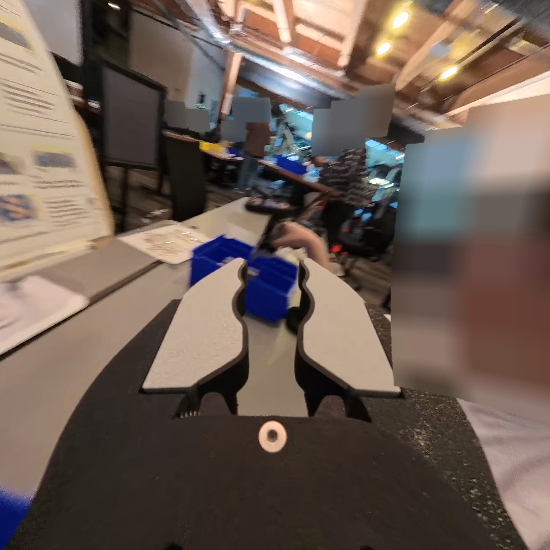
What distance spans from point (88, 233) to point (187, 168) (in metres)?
1.15

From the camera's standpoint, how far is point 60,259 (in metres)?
0.35

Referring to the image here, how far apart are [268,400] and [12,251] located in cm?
44.3

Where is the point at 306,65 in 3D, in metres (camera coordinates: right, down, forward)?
(0.667, -4.455, 4.906)

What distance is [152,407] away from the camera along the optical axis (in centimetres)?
5.8

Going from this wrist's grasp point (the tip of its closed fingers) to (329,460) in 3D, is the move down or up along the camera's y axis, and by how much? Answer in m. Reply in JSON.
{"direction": "down", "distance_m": 0.045}

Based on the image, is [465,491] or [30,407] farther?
[30,407]

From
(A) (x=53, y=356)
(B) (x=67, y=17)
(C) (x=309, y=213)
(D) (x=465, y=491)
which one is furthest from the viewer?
(B) (x=67, y=17)

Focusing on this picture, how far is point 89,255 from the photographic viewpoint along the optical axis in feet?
1.94

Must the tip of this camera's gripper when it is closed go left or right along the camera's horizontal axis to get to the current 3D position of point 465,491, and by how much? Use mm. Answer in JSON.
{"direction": "right", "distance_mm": 39}

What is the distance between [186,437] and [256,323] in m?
0.56

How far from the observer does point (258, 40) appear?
16.010 feet

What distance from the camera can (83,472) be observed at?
0.05 metres

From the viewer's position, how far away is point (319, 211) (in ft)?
8.15

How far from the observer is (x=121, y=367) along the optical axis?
6.7 cm

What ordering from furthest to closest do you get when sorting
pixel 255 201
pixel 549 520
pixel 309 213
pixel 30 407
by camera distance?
1. pixel 309 213
2. pixel 255 201
3. pixel 30 407
4. pixel 549 520

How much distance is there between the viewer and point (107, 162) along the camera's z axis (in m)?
0.82

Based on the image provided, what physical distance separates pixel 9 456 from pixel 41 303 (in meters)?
0.26

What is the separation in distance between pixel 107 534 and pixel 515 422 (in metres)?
0.44

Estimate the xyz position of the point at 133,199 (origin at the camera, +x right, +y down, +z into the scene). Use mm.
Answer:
(-1753, -934, 2856)

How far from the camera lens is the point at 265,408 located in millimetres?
413

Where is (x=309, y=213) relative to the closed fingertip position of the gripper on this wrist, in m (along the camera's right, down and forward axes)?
(0.307, -0.542, 1.921)

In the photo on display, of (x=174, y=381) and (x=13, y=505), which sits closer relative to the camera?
(x=174, y=381)

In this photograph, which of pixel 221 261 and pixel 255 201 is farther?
pixel 221 261

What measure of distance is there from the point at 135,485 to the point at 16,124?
0.47 meters

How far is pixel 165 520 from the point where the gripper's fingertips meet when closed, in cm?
11.8

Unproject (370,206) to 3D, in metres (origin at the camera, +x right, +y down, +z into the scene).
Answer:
(1.183, -0.844, 2.850)
